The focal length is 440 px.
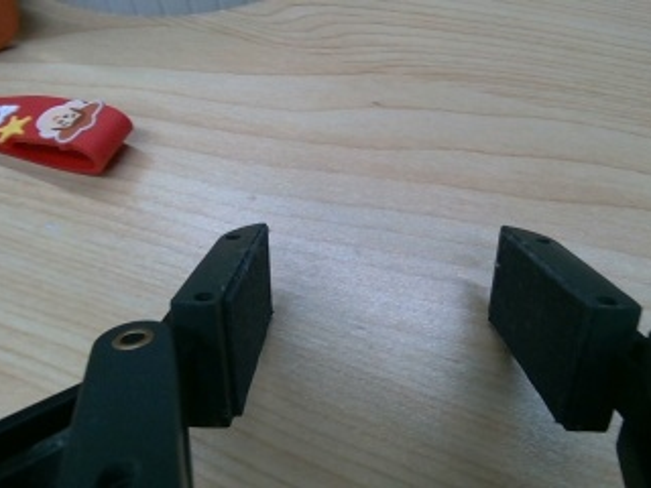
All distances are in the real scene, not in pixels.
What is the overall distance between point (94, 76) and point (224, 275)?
0.117 metres

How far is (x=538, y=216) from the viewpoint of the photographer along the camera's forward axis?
120mm

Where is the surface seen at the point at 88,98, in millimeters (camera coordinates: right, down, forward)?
(-77, -47, 147)

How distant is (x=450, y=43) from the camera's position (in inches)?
6.09

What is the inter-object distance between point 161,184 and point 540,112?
0.389 ft

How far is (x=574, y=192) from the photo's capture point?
0.405ft

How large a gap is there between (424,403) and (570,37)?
0.463ft

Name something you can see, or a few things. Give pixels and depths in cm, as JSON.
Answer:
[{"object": "strap", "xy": [25, 127], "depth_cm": 12.5}]

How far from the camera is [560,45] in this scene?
15.3 centimetres

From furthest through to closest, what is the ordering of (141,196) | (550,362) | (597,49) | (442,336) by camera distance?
(597,49) → (141,196) → (442,336) → (550,362)

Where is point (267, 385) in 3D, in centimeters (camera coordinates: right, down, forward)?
(-1.3, 3.2, 10.1)

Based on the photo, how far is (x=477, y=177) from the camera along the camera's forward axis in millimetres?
127

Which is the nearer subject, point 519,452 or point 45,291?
point 519,452

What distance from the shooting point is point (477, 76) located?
0.147m

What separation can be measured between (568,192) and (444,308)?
53 millimetres

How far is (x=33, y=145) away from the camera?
5.12 inches

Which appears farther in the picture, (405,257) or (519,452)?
(405,257)

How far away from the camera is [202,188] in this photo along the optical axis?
0.419ft
